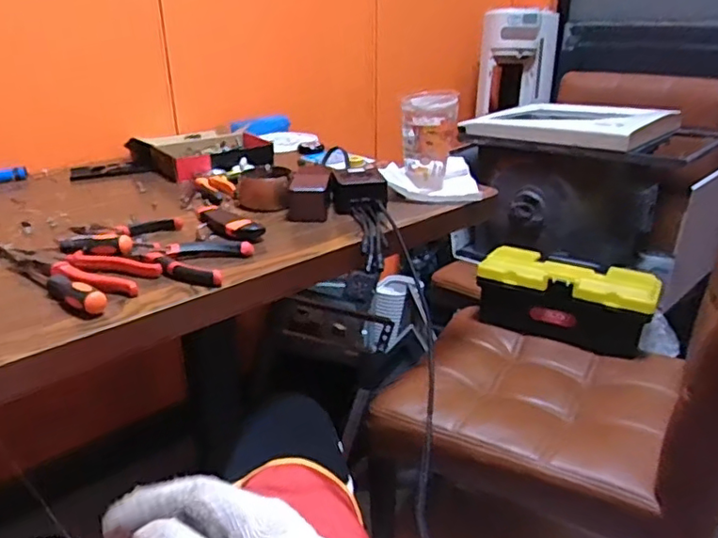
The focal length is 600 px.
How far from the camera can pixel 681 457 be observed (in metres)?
0.716

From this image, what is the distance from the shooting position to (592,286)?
1.017 m

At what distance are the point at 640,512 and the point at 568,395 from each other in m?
0.197

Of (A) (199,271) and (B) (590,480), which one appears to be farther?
(B) (590,480)

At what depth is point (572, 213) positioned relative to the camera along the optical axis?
4.000 ft

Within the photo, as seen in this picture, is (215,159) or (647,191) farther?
(647,191)

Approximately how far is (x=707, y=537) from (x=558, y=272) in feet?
1.485

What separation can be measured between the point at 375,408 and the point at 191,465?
0.374 m

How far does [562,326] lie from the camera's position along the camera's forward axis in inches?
41.52

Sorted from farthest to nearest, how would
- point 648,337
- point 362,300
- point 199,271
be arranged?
point 362,300
point 648,337
point 199,271

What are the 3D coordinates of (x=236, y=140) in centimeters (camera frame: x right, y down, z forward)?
(-23.5, -24.6, 113.1)

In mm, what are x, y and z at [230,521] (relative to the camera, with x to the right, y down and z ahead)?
(-65, 128, 299)

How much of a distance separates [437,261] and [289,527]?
1.464m

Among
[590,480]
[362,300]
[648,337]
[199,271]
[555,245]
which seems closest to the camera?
[199,271]

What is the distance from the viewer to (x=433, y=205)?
907 mm

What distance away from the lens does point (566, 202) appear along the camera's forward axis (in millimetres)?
1205

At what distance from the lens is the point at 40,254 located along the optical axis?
0.682 metres

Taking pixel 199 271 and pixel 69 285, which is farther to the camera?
pixel 199 271

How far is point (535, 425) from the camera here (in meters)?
0.947

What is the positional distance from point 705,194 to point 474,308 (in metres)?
0.540

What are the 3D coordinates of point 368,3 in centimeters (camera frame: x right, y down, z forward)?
(2.2, -65.3, 146.7)

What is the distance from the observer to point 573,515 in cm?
80.9

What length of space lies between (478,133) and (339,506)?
2.908 ft
